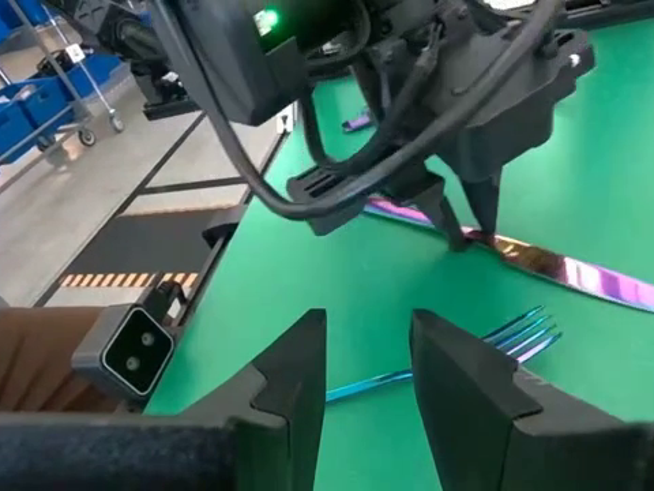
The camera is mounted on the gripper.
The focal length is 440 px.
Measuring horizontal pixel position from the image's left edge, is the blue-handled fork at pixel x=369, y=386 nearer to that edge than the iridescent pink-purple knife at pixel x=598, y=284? Yes.
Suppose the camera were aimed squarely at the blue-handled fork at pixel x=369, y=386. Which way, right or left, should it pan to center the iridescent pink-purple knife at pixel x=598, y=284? Right.
